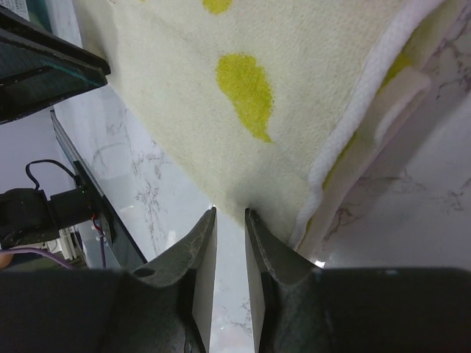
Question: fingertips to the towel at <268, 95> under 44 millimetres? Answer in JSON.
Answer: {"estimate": false}

